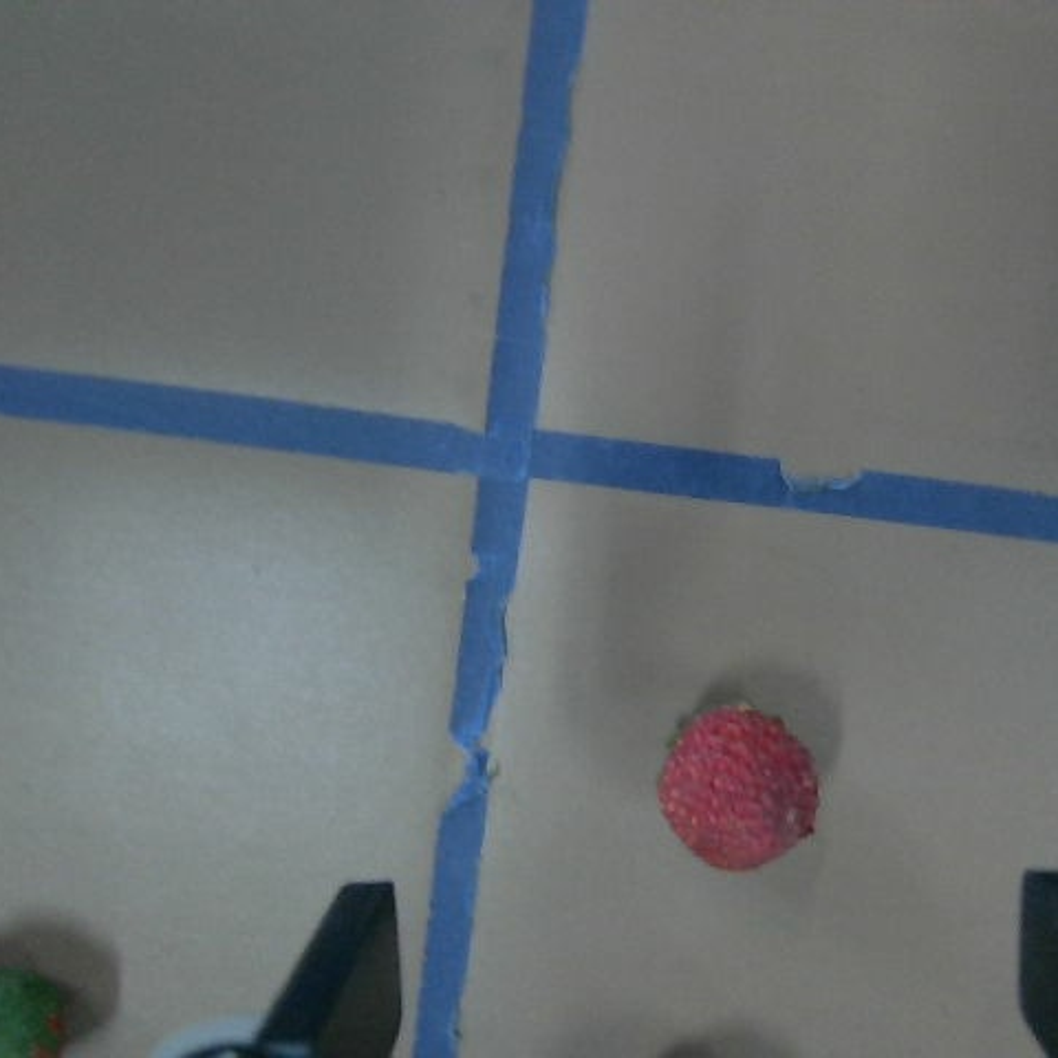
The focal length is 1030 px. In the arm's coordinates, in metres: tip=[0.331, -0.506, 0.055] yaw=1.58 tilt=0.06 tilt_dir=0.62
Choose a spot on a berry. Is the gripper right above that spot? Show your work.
Berry: pixel (737, 787)
Spot straight below the gripper: (687, 821)
Offset right in the picture ≈ 0.009 m
Offset up in the picture ≈ 0.007 m
Picture right, in the arm's axes = (cos(yaw), sin(yaw)) = (cos(1.58), sin(1.58)) = (-0.009, 1.000)
Picture up, in the arm's axes = (-sin(yaw), cos(yaw)) = (-1.000, -0.009)
Move = offset right × picture right + offset up × picture up = 0.009 × (-0.009, 1.000) + 0.007 × (-1.000, -0.009) = (-0.007, 0.009) m
Target = tip + move = (0.331, -0.506) + (-0.007, 0.009) = (0.324, -0.497) m
Length of the move = √((-0.007)² + 0.009²) = 0.011 m
Lined up (within 0.02 m)? 0.011 < 0.02, so yes
